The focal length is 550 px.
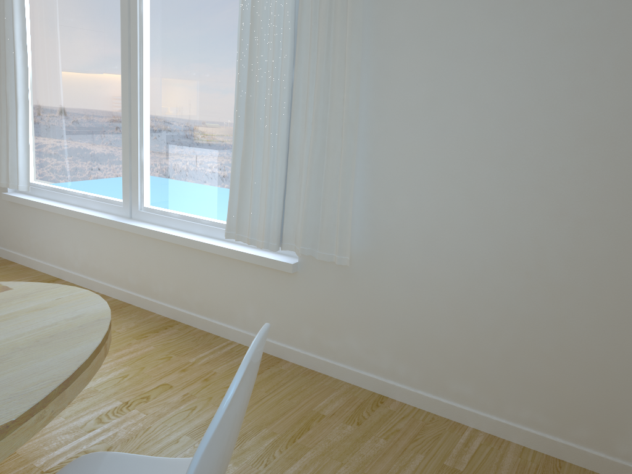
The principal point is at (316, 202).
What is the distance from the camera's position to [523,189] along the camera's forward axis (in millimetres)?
2126

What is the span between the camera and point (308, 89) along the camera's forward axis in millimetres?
2514

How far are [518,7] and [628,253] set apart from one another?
0.99m

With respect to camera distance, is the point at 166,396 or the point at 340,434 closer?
the point at 340,434

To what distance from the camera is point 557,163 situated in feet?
6.72

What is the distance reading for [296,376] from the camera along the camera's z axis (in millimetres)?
2712

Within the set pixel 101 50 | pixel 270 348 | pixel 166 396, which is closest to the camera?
pixel 166 396

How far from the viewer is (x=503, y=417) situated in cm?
228

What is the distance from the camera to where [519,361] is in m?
2.22

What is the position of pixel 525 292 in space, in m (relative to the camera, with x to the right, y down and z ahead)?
(0.83, 0.36, 2.17)

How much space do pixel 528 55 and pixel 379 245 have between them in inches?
39.8

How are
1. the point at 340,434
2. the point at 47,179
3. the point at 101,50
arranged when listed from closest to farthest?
the point at 340,434, the point at 101,50, the point at 47,179

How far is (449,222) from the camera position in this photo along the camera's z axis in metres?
2.31

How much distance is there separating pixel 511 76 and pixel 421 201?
2.03ft

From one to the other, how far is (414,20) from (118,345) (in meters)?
2.23

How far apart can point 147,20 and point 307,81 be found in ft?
4.42

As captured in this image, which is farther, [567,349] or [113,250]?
[113,250]

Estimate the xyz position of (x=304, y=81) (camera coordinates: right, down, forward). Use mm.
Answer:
(-53, -560, 2534)

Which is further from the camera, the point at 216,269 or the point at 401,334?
the point at 216,269

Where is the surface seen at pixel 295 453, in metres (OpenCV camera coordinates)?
(-0.08, 0.97, 2.12)

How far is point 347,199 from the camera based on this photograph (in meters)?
2.48

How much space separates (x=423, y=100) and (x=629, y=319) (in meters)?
1.14

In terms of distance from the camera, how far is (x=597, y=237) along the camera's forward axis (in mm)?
2006
